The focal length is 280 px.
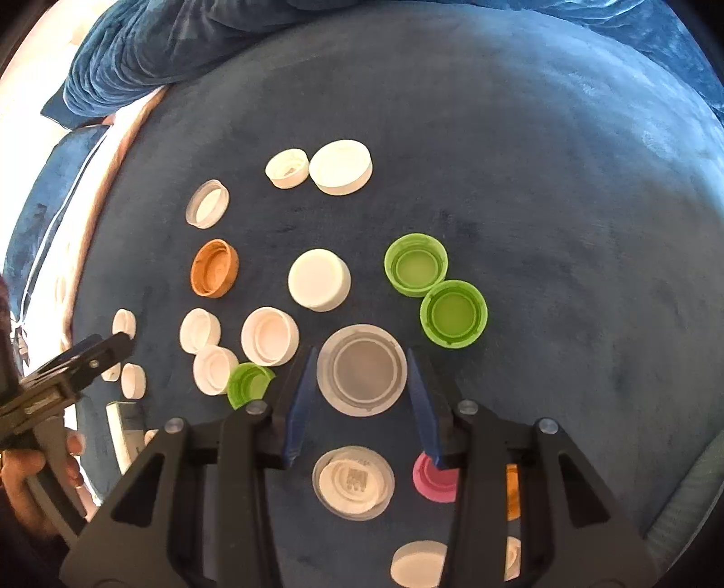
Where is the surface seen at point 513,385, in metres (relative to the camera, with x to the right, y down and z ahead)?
(0.075, 0.047, 0.114)

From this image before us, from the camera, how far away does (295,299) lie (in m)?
0.146

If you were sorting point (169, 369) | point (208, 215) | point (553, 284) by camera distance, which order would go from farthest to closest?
point (208, 215), point (169, 369), point (553, 284)

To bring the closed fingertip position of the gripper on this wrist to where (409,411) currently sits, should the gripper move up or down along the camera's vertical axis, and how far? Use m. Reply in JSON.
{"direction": "down", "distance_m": 0.023}

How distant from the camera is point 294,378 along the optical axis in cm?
9.4

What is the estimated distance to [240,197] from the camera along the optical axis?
0.197 meters

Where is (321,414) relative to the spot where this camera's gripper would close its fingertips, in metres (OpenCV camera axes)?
(-0.020, 0.030, 0.005)

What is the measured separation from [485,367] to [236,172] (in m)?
0.233

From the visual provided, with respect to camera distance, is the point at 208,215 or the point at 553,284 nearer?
the point at 553,284

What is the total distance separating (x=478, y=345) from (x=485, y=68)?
0.236 metres

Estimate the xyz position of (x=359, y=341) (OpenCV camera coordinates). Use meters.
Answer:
(0.001, 0.023, 0.123)

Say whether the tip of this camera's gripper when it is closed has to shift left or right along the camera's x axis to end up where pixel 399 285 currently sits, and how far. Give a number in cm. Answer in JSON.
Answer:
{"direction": "right", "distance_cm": 1.9}

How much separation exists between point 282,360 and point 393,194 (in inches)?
4.55

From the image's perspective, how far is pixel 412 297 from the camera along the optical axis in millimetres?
139

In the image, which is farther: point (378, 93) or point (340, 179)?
point (378, 93)

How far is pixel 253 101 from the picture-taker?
23.9 cm

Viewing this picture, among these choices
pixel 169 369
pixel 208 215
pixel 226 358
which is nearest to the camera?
pixel 226 358

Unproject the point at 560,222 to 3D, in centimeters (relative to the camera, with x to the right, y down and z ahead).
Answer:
(11.7, -3.9, 12.7)

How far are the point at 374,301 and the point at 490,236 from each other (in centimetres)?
7.3

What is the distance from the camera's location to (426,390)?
8.7 cm

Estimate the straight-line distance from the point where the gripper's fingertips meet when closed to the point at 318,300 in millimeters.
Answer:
40

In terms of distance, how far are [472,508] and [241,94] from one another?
1.277 feet

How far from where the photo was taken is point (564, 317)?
114 mm

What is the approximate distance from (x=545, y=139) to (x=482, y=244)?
10.3cm

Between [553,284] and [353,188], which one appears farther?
[353,188]

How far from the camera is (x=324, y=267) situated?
147 mm

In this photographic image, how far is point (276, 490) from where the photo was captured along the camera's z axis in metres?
0.126
